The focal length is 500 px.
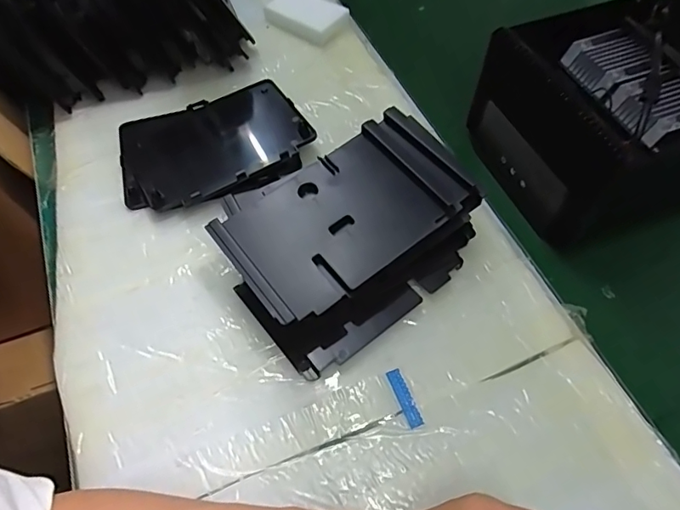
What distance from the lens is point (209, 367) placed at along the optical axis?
0.431 meters

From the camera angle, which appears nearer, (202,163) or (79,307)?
(79,307)

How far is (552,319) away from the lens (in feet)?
1.468

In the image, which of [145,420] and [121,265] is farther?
[121,265]

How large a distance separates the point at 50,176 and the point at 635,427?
62.0 cm

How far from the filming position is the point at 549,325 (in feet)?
1.457

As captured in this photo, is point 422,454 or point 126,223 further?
point 126,223

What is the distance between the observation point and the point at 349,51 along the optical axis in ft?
2.124

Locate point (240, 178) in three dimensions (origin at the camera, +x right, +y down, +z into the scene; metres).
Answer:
(-0.101, -0.079, 0.514)

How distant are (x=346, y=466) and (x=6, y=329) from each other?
0.643m

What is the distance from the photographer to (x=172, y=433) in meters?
0.404

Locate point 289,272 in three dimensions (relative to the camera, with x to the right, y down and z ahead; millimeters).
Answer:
(-42, 14, 413)

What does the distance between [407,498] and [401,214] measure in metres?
0.226

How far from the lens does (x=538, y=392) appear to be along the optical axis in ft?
1.356

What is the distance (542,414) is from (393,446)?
0.407 feet

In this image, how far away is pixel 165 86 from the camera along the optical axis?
2.054ft

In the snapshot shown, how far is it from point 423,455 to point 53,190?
46.8cm

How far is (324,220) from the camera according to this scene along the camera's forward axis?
0.442m

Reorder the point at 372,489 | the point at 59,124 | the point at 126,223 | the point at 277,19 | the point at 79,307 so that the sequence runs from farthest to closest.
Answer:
the point at 277,19 → the point at 59,124 → the point at 126,223 → the point at 79,307 → the point at 372,489

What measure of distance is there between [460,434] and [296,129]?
1.139 feet

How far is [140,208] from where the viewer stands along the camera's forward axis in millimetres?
523

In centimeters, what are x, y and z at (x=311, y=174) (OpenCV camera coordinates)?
(-2.6, -7.4, 46.4)

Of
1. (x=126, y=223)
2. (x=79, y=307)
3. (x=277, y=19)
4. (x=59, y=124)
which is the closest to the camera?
(x=79, y=307)
